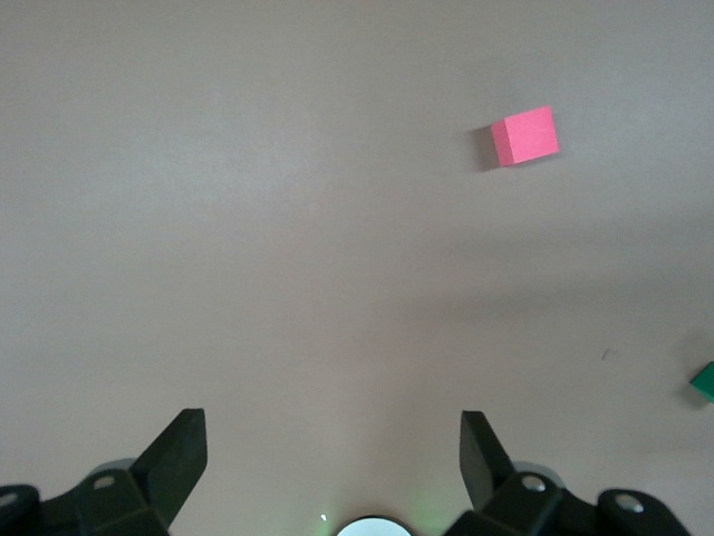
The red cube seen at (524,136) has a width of 0.07 meters.
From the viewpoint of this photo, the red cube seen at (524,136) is 0.55 meters away.
